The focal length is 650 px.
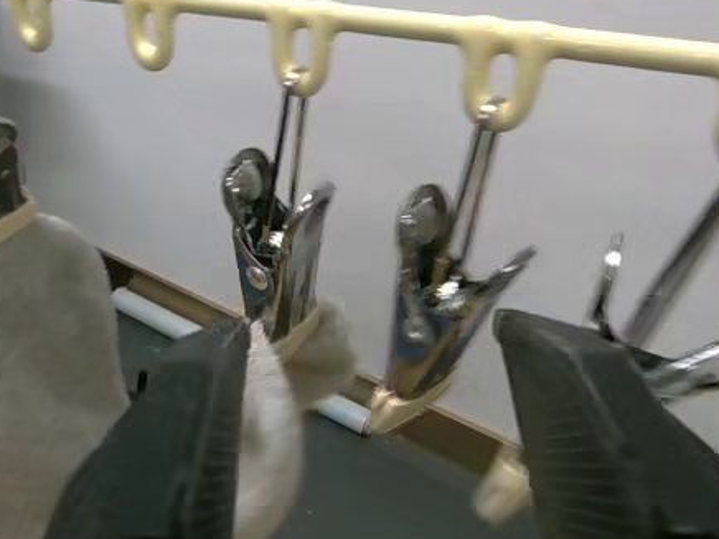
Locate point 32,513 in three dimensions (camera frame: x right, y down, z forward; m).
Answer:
(-0.122, 0.091, 0.232)

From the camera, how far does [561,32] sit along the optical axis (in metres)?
0.141

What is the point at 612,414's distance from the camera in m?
0.072

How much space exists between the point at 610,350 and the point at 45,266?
0.623ft

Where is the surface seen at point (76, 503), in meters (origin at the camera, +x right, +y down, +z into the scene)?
(-0.028, 0.023, 0.062)

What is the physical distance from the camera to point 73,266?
0.726ft

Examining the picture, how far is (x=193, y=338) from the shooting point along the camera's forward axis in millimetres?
91

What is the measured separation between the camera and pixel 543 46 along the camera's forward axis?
14.3cm

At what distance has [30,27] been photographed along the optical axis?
19.9 centimetres

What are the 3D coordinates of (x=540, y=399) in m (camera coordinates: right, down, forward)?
(0.024, 0.017, 0.087)

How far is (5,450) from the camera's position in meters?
0.215

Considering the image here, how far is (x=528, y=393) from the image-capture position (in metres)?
0.091

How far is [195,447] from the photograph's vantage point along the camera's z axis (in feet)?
0.218
